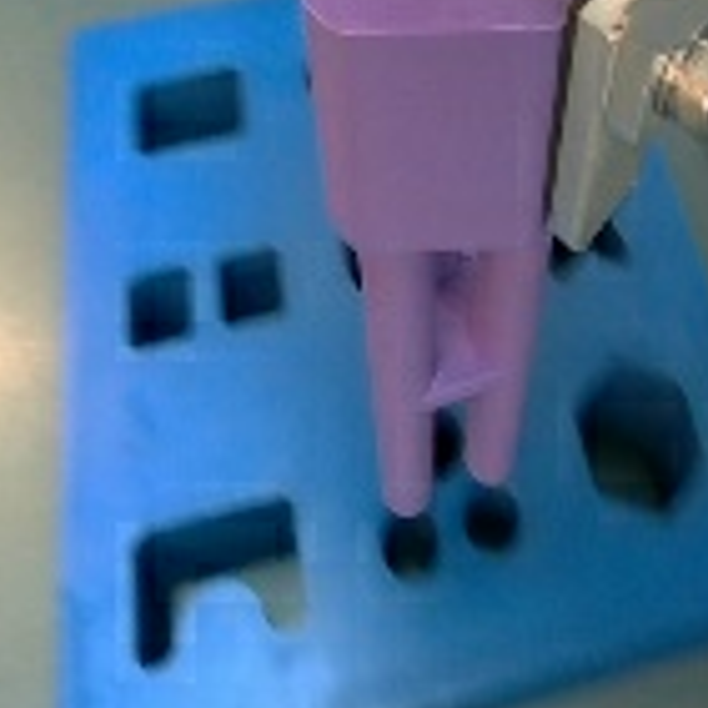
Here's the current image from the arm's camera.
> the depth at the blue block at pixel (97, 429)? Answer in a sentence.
The blue block at pixel (97, 429) is at a depth of 26.7 centimetres.
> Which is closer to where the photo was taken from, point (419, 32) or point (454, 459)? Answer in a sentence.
Of point (454, 459) and point (419, 32), the one nearer the lens is point (419, 32).
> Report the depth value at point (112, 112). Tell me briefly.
Along the camera's viewing axis, point (112, 112) is 31.4 centimetres out.
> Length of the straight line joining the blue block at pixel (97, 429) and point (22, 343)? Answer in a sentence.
In the real scene, the blue block at pixel (97, 429) and point (22, 343) are separated by 9.1 centimetres, point to point.
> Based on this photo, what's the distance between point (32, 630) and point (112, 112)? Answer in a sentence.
A string stretched from point (32, 630) to point (112, 112) would measure 14.7 centimetres.
